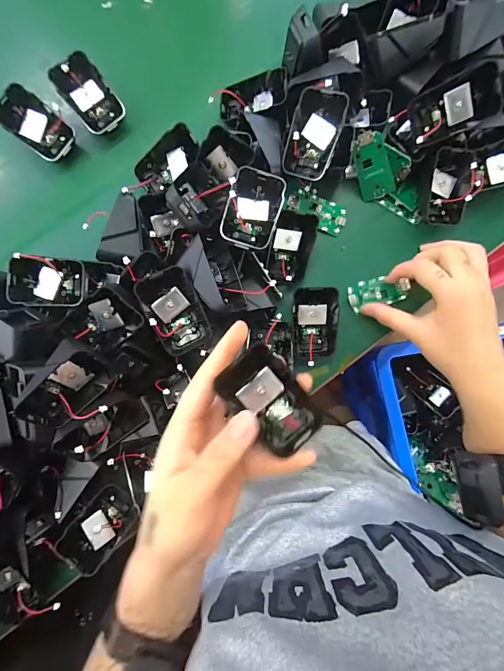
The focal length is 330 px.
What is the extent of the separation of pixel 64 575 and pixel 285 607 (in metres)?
0.234

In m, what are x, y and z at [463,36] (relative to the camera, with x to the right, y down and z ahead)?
(0.189, -0.266, 0.292)

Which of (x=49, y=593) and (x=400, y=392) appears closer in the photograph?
(x=49, y=593)

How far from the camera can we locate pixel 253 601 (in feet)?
0.766

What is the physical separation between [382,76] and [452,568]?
0.427 metres

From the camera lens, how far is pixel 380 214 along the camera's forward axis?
0.351 m

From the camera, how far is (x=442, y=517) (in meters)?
0.336

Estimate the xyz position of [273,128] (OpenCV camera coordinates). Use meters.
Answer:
(0.021, -0.200, 0.316)

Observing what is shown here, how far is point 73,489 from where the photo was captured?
29.1 cm

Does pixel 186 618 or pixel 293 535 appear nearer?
pixel 186 618

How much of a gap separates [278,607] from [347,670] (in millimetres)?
59

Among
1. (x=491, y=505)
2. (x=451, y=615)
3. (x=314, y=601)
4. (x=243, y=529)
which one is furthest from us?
(x=243, y=529)

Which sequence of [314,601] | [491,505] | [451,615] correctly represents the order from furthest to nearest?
[491,505] > [314,601] > [451,615]

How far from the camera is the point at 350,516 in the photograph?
0.310m

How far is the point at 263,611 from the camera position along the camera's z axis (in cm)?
22.2

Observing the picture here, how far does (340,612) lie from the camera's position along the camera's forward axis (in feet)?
0.702

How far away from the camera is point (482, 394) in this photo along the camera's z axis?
0.954 ft

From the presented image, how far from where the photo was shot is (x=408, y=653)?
183 millimetres

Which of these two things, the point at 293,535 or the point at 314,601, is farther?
the point at 293,535

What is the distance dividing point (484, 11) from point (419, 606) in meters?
0.459

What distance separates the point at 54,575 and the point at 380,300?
0.422 metres

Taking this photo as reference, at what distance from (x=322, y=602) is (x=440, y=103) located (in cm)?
42.6

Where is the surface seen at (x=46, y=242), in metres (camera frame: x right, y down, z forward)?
(-0.233, -0.106, 0.372)
